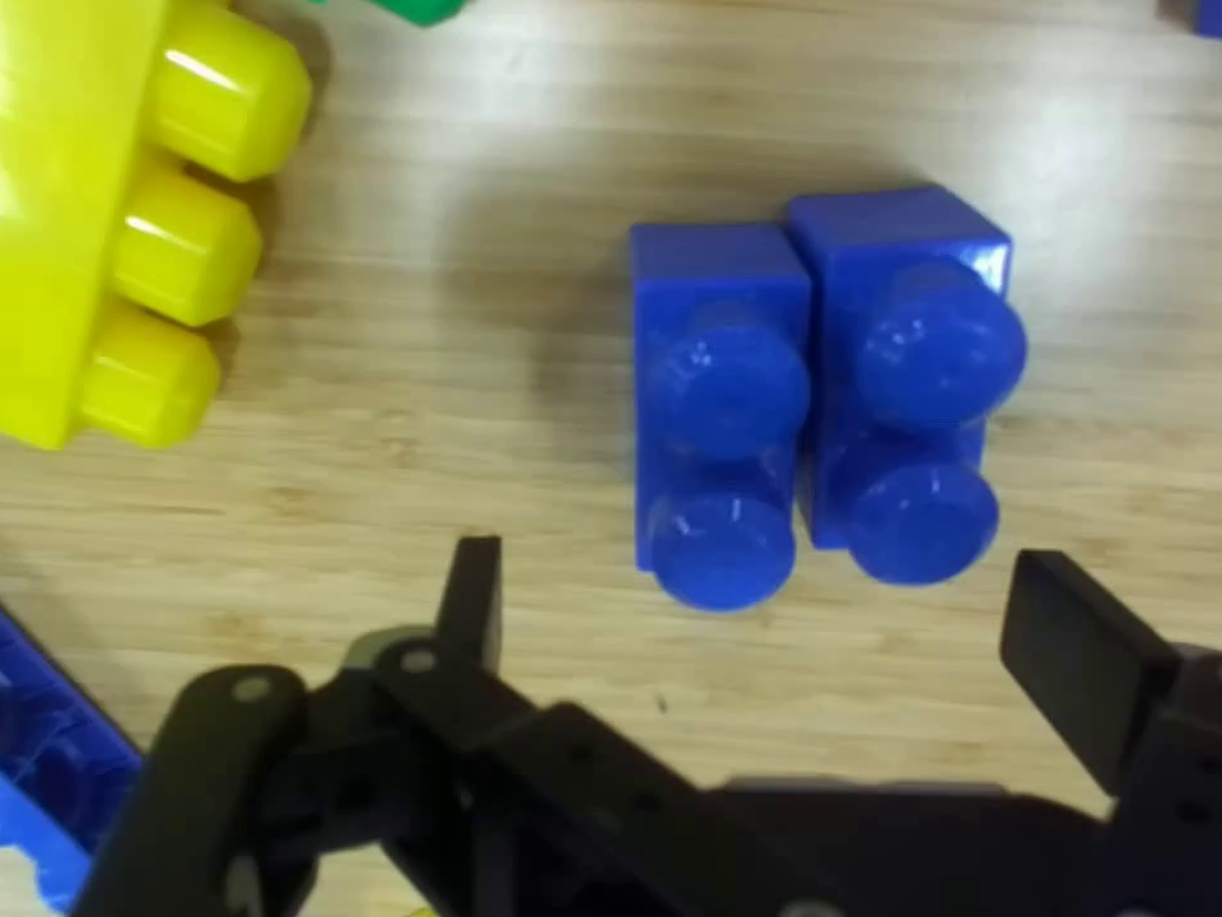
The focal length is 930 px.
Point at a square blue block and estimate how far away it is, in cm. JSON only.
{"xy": [721, 278], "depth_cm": 16.4}
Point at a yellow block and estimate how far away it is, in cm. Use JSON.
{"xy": [59, 240], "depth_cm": 17.0}
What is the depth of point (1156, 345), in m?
0.208
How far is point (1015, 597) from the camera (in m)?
0.158
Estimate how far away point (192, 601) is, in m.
0.251
